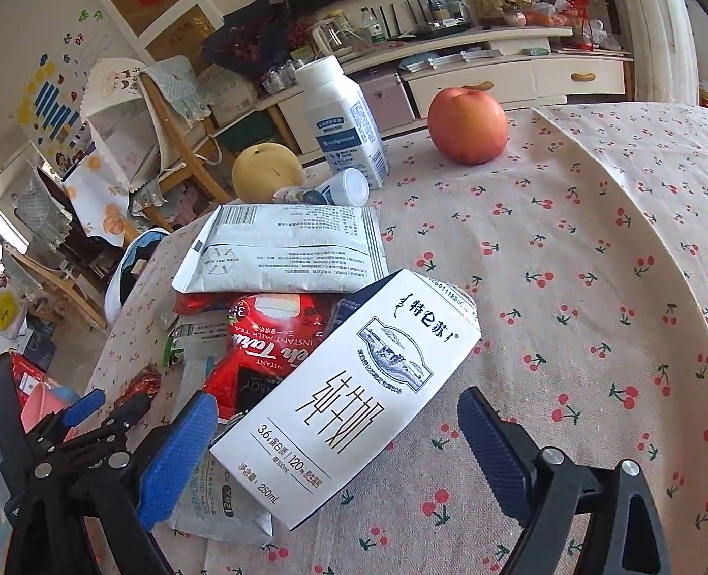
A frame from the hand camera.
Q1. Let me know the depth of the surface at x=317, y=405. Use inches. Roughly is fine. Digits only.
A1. 5

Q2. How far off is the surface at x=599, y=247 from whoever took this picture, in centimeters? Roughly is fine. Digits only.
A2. 16

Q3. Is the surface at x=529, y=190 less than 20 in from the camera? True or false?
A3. True

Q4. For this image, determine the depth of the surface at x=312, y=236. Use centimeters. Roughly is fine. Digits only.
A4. 22

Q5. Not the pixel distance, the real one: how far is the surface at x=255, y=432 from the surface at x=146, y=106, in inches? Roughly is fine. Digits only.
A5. 60

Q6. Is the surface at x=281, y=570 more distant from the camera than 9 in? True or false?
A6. False

